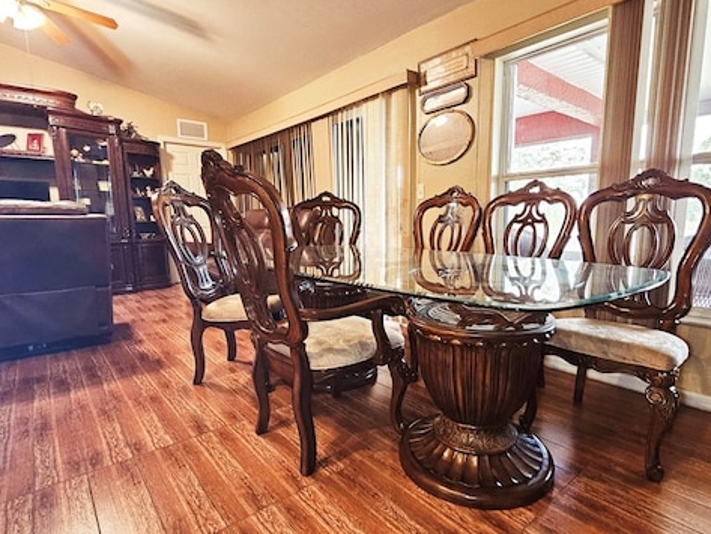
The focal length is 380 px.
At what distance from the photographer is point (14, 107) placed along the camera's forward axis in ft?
15.5

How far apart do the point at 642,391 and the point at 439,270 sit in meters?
1.33

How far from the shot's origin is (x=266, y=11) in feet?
10.2

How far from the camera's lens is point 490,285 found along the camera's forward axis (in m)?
1.20

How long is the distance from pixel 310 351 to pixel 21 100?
531cm

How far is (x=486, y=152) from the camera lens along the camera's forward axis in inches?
101

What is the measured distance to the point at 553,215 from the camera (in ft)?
8.32

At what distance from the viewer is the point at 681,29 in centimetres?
162

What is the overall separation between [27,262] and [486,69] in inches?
128

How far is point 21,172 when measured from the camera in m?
4.83

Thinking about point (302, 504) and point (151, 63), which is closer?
point (302, 504)

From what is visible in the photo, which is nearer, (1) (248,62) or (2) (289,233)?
(2) (289,233)

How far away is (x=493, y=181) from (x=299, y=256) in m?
1.46

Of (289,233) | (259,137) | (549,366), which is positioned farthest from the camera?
(259,137)

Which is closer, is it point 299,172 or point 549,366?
point 549,366

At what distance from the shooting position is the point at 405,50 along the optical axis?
3.05 m

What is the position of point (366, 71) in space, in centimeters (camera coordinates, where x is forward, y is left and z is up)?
(344, -12, 178)

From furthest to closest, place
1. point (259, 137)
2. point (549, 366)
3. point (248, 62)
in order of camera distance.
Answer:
point (259, 137) > point (248, 62) > point (549, 366)

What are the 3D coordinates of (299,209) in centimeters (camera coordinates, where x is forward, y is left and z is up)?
(289, 41, 43)

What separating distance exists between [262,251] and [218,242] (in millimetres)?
376

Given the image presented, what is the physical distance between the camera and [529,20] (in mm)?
2160

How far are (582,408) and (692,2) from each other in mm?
1918

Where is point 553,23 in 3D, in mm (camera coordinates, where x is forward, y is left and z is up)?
(2047, -1128, 1372)
